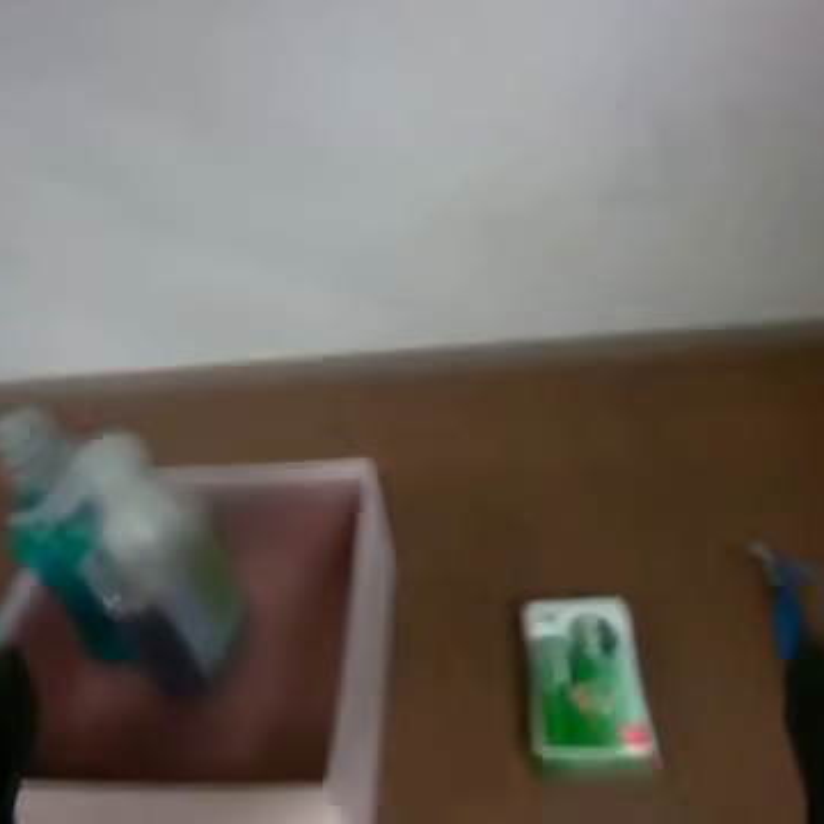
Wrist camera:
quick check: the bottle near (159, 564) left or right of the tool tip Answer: left
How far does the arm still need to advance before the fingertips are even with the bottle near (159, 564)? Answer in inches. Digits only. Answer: 9.4
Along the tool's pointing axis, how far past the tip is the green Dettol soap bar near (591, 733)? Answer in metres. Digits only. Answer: 0.194
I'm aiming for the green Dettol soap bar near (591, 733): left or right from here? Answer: right
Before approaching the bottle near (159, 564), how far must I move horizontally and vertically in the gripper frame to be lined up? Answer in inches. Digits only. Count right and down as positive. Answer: (-4.7, 6.2)
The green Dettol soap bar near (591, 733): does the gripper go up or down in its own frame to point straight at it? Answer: down
